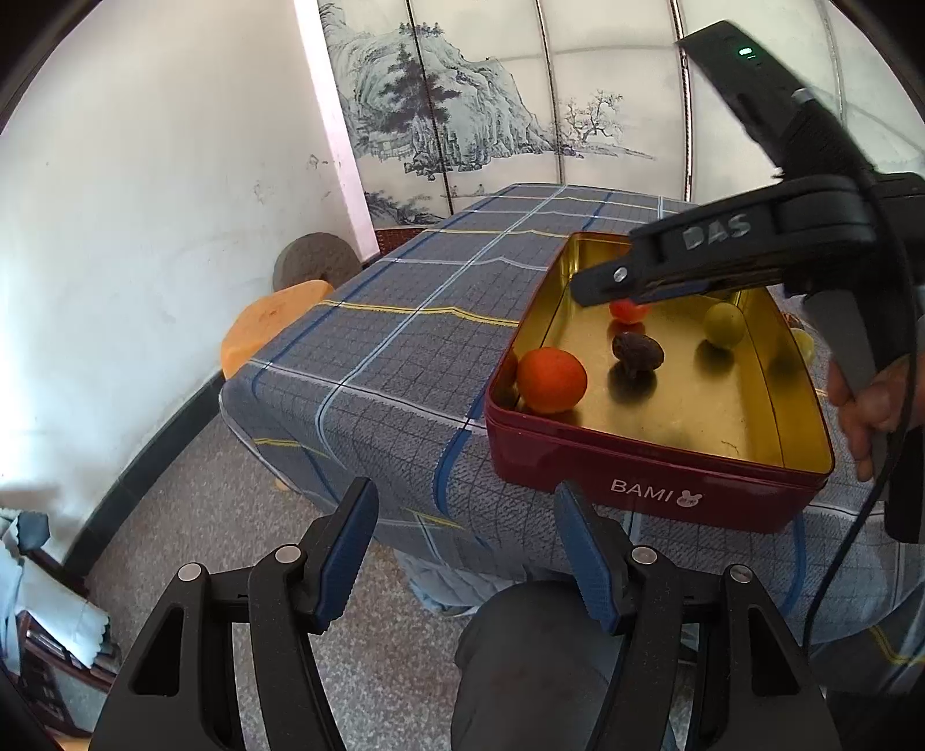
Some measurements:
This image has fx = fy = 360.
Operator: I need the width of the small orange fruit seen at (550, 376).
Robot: 37 millimetres
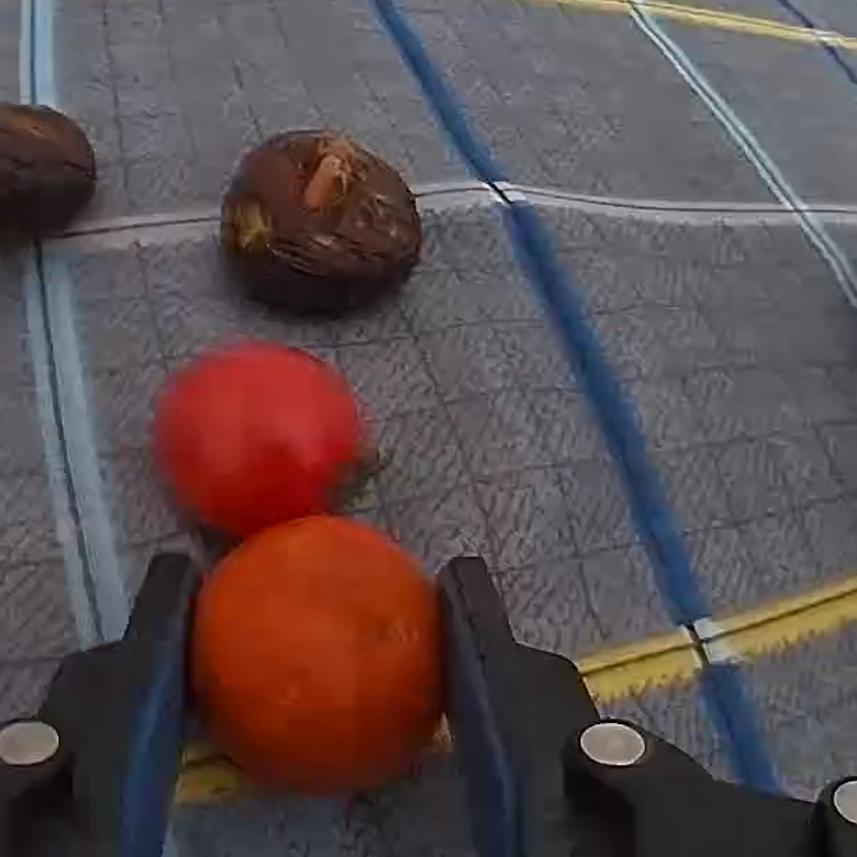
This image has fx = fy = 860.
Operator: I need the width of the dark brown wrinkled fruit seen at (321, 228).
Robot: 38 millimetres
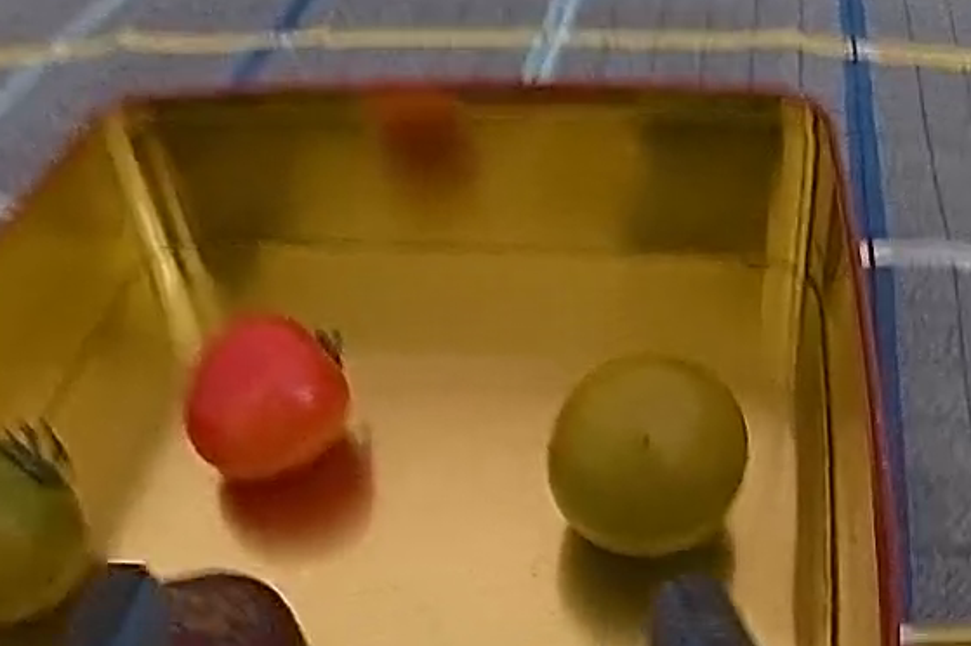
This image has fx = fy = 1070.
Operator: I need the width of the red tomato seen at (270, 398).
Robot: 32 millimetres
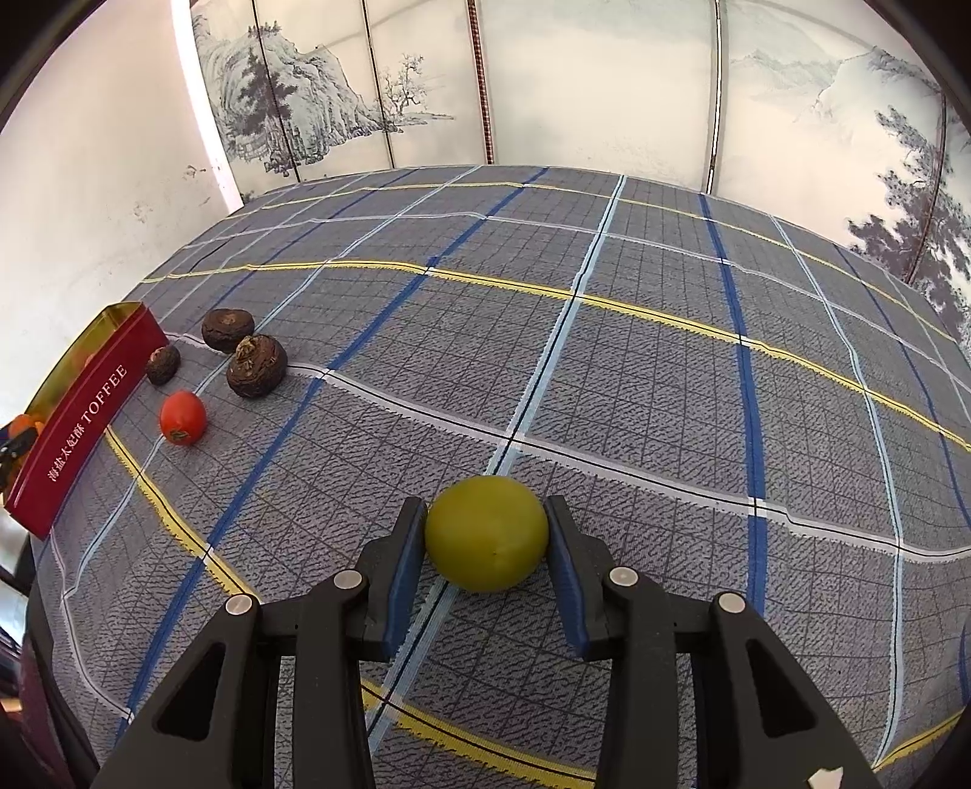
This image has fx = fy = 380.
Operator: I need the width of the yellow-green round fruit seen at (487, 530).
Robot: 35 millimetres
